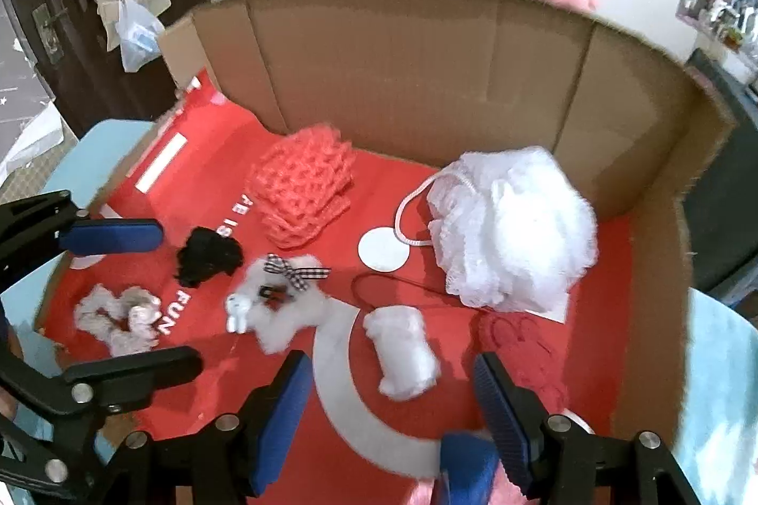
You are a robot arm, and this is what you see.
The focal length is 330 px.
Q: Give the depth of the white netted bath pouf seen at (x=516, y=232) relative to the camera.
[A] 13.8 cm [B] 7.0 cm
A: [A]
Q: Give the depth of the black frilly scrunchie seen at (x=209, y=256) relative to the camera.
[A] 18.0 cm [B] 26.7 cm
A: [A]
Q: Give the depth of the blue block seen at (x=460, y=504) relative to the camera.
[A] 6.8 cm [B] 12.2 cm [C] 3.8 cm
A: [B]
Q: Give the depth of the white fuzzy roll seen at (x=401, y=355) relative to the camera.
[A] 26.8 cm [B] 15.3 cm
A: [B]
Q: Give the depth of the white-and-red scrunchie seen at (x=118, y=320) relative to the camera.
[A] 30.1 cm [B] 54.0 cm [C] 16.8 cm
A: [C]
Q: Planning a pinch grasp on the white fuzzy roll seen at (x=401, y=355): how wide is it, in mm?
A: 26 mm
